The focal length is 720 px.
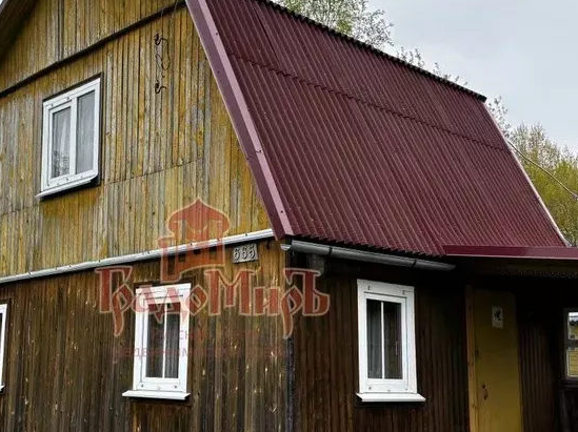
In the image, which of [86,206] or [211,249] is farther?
[86,206]

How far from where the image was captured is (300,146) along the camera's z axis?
22.3 feet

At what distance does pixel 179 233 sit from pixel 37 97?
3.63 meters

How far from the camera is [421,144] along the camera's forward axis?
8.86 m

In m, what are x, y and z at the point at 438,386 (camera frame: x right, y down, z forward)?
(1.52, 1.74, 7.40)

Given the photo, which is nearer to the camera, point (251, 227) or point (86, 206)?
point (251, 227)

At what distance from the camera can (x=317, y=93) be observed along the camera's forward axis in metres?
7.75

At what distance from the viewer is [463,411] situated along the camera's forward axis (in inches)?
302

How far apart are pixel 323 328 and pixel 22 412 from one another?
4.65 metres

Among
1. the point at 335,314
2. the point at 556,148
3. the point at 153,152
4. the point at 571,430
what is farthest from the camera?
the point at 556,148

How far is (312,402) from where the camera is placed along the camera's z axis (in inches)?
238

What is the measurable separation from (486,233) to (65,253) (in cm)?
492

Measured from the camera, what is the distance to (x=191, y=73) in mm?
7356

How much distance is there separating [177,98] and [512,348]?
476 centimetres

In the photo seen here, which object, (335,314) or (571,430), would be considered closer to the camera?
(335,314)

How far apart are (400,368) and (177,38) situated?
4.04 metres

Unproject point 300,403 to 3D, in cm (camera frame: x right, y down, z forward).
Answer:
(10, 156, 594)

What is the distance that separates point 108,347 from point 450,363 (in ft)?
12.0

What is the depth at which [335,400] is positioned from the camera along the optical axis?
247 inches

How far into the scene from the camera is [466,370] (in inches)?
305

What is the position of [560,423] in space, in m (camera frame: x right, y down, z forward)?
(3.35, 2.57, 9.08)

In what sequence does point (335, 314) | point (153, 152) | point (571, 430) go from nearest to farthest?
point (335, 314), point (153, 152), point (571, 430)

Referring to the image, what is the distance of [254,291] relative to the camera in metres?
6.37
